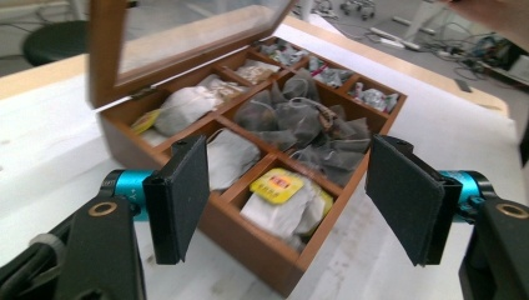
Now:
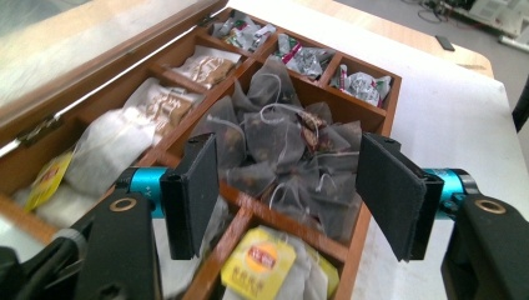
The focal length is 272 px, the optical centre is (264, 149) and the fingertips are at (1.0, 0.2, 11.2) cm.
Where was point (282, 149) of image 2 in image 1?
[302, 124]
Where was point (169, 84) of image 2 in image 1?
[226, 79]
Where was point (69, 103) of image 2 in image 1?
[161, 79]
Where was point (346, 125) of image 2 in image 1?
[355, 121]
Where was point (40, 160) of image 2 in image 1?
[144, 109]
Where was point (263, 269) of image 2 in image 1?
[279, 187]
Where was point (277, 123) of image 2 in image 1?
[301, 107]
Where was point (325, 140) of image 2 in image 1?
[337, 129]
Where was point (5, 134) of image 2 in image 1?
[123, 90]
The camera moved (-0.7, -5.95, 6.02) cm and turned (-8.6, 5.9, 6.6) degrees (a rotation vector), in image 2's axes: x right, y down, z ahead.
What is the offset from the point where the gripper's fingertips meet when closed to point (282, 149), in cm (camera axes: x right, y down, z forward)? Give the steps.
Match in image 1: (302, 124)
Lens distortion: small
Corrected for the turn = (302, 124) rotated by (8.6, -5.9, -6.6) degrees = (269, 80)
Parallax in y = 80 - 149 = -69 px
Pixels from centre = 80 - 149 = -69 px
Depth = (focal length * move down - pixels from centre * move ahead) / parallax = (272 * (-5.95) - (-69) * 6.02) / (-69) = (-1618.4 - (-415.38)) / (-69) = -1203.02 / (-69) = 17.4 cm
Right of the camera = (x - centre x) * depth / focal length = (282 - 264) * 17.4 / 272 = 1.2 cm
Down from the camera = (y - centre y) * depth / focal length = (149 - 149) * 17.4 / 272 = 0.0 cm
Offset = (right, down, depth) - fingertips = (1.2, 0.0, 17.4) - (1.0, 0.2, 11.2) = (0.2, -0.2, 6.2) cm
If I closed now, would that point be between the fingertips? no
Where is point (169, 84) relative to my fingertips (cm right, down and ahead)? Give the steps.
Match in image 1: (226, 79)
Lens distortion: small
Corrected for the turn = (226, 79) rotated by (8.6, -5.9, -6.6) degrees = (183, 38)
Parallax in y = 38 - 84 = -46 px
Pixels from centre = 38 - 149 = -111 px
Depth = (focal length * move down - pixels from centre * move ahead) / parallax = (272 * (-5.95) - (-111) * 6.02) / (-46) = (-1618.4 - (-668.22)) / (-46) = -950.18 / (-46) = 20.7 cm
Right of the camera = (x - centre x) * depth / focal length = (169 - 264) * 20.7 / 272 = -7.2 cm
Down from the camera = (y - centre y) * depth / focal length = (84 - 149) * 20.7 / 272 = -4.9 cm
Offset = (right, down, depth) - fingertips = (-7.2, -4.9, 20.7) - (1.0, 0.2, 11.2) = (-8.2, -5.1, 9.5) cm
If I closed now, would that point be between the fingertips? no
